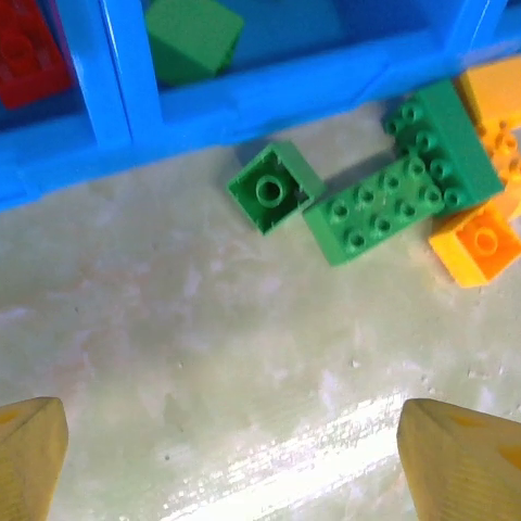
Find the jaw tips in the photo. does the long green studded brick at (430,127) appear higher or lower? In the photo, the long green studded brick at (430,127) appears higher than the jaw tips.
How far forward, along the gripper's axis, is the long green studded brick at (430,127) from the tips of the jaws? Around 150 millimetres to go.
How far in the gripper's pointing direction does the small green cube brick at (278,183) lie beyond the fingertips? 121 millimetres forward.
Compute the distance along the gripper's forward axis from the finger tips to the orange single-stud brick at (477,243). About 125 millimetres.
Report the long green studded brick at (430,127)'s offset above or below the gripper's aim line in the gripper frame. Go 27 millimetres up.
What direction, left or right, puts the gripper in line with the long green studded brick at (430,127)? For the long green studded brick at (430,127), it's right.
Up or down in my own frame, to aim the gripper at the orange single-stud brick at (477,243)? In the end effector's frame, the vertical direction toward the orange single-stud brick at (477,243) is down.
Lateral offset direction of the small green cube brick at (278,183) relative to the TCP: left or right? Should be right.
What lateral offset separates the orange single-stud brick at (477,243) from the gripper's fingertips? About 123 millimetres to the right, I think.
